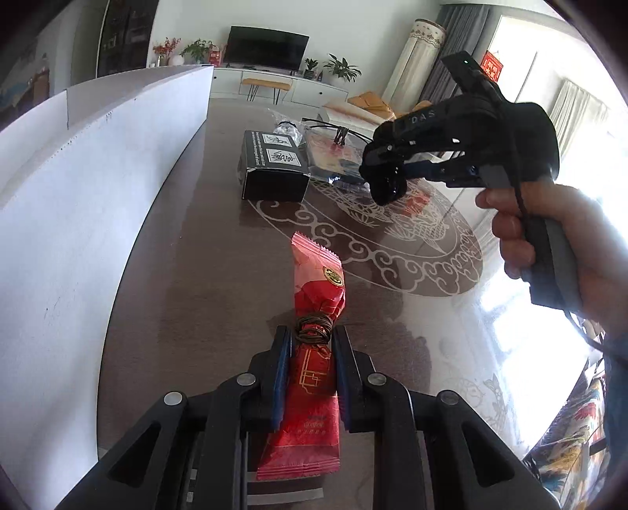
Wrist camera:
| viewer distance to the red packet at x=312, y=353 (cm) | 10.4 |
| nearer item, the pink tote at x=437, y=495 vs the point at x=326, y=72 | No pink tote in view. |
| the dark patterned table at x=204, y=243 depth value (cm) | 16.9 |
